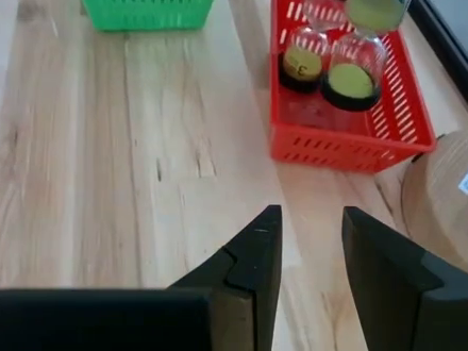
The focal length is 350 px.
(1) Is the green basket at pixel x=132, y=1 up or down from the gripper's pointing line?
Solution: up
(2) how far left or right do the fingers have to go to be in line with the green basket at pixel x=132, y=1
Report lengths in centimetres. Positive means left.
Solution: 12.2
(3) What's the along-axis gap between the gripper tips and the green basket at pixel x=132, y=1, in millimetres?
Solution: 189
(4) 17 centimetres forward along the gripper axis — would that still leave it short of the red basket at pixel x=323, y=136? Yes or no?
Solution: No
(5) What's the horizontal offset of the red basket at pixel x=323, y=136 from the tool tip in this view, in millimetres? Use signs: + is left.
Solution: -17
